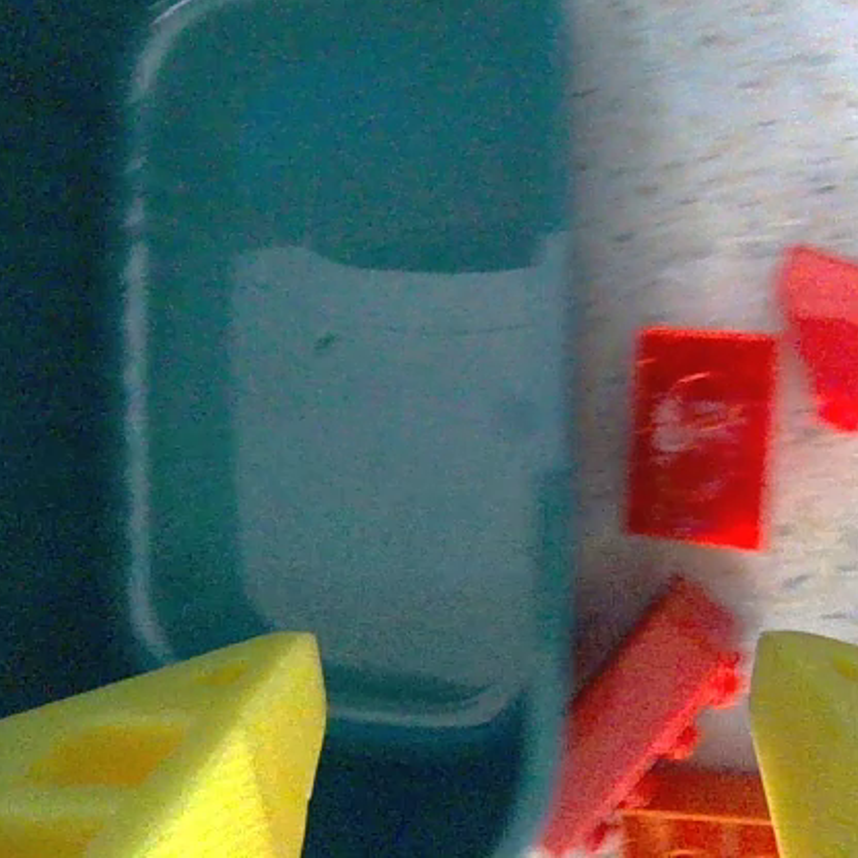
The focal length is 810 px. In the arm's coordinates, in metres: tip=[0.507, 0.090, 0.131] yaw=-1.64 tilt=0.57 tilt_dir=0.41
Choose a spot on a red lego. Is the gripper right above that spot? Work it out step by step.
Red lego: pixel (706, 384)
Where the gripper would land: (651, 540)
Error right in the image ≈ 0.013 m
Error up in the image ≈ 0.034 m
Image right, in the arm's axes = (cos(yaw), sin(yaw)) = (cos(-1.64), sin(-1.64)) = (-0.069, -0.998)
Image up, in the arm's axes = (-sin(yaw), cos(yaw)) = (0.998, -0.069)
Move = error right * image right + error up * image up = 0.013 * (-0.069, -0.998) + 0.034 * (0.998, -0.069) = (0.033, -0.015) m
Target = tip + move = (0.507, 0.090) + (0.033, -0.015) = (0.540, 0.075) m
Distance to move = sqrt(0.033^2 + (-0.015)^2) = 0.036 m
Lined up (within 0.02 m)? 0.036 >= 0.02, so no
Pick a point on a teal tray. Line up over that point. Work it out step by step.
Teal tray: pixel (234, 240)
Where the gripper would land: (651, 540)
Error right in the image ≈ -0.122 m
Error up in the image ≈ 0.080 m
Image right, in the arm's axes = (cos(yaw), sin(yaw)) = (cos(-1.64), sin(-1.64)) = (-0.069, -0.998)
Image up, in the arm's axes = (-sin(yaw), cos(yaw)) = (0.998, -0.069)
Move = error right * image right + error up * image up = -0.122 * (-0.069, -0.998) + 0.080 * (0.998, -0.069) = (0.088, 0.116) m
Target = tip + move = (0.507, 0.090) + (0.088, 0.116) = (0.595, 0.206) m
Distance to move = sqrt(0.088^2 + 0.116^2) = 0.146 m
Already lined up (within 0.02 m)? 0.146 >= 0.02, so no
